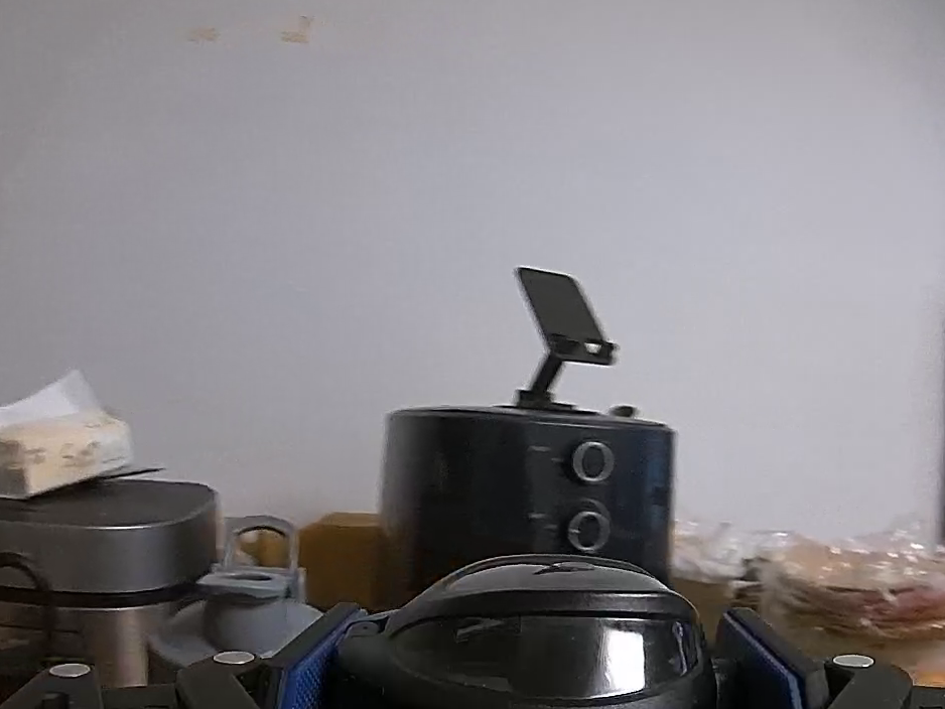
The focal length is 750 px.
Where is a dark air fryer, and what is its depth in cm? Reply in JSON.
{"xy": [543, 475], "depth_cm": 60.2}
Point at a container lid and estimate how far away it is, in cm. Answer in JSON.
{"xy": [112, 535], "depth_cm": 40.2}
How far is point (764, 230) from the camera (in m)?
1.245
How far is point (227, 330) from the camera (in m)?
0.907
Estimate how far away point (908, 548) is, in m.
0.817
